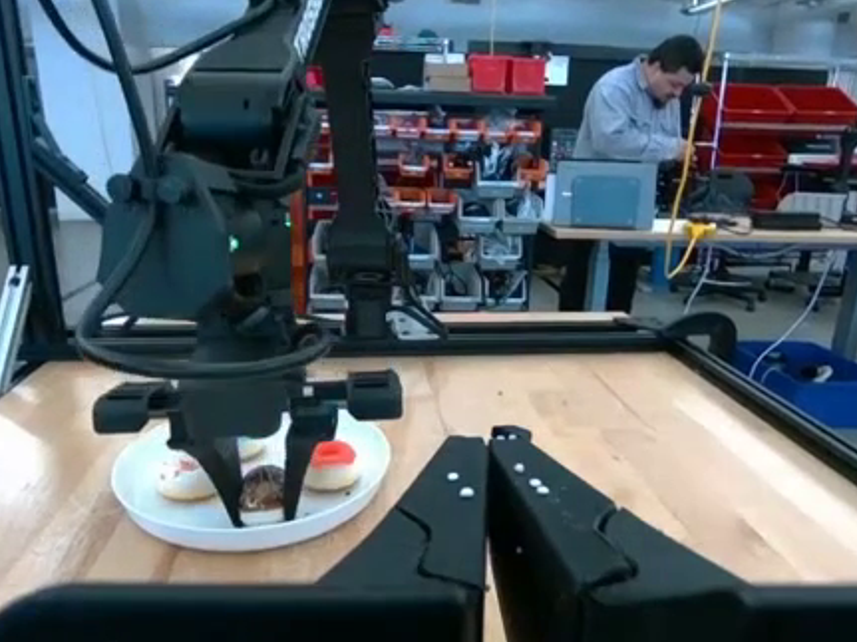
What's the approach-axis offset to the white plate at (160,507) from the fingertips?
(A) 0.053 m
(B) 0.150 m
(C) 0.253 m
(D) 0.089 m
C
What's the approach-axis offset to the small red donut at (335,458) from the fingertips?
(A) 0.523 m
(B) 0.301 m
B
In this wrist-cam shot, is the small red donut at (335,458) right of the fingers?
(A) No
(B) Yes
A
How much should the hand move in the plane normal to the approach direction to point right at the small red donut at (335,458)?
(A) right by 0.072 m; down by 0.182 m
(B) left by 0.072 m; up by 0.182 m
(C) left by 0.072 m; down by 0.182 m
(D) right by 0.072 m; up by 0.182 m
C
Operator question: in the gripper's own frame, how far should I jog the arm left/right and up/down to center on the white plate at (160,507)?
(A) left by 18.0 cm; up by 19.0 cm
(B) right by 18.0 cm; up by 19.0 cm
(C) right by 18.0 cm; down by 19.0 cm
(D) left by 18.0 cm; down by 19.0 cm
D
